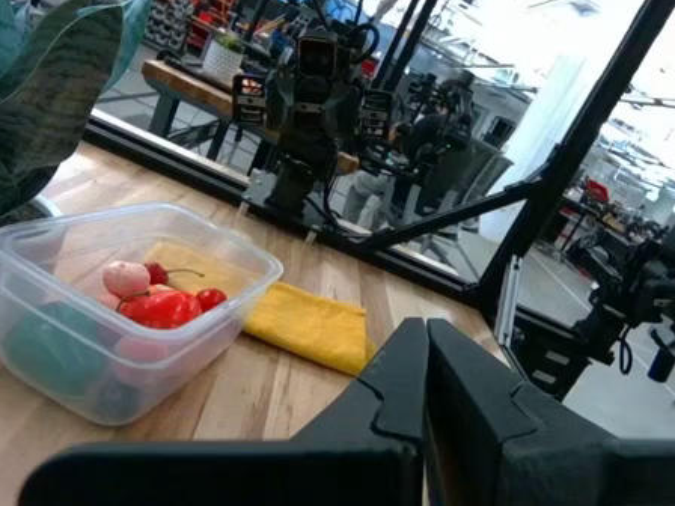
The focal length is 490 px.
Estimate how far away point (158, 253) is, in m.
0.414
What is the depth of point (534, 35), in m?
4.114
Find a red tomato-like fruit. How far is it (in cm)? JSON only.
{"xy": [210, 292], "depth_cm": 39.6}
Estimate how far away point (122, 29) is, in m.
0.227
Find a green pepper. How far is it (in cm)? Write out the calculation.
Location: (45, 353)
Edge pixels: (22, 319), (97, 375)
Size in the image = √((97 − 22)² + (375 − 319)²) = 94 px
Real size ≈ 5.1 cm
Distance = focal length × real size ÷ size in the image = 490 × 5.1 ÷ 94 = 26.6 cm
